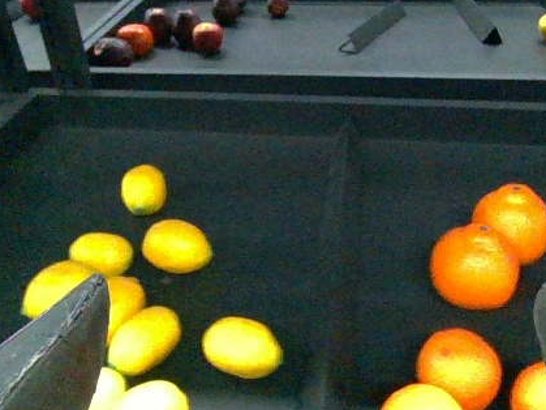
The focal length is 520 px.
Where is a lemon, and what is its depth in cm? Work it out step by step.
Position in the image: (241, 346)
Endpoints: (203, 334), (282, 361)
Span in pixels = √((282 − 203)² + (361 − 334)²) = 83 px
Actual span ≈ 8.4 cm
Depth = focal length × actual span ÷ span in pixels = 520 × 8.4 ÷ 83 = 52.6 cm
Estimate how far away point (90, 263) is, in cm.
62.5
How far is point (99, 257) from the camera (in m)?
0.63
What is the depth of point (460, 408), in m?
0.43
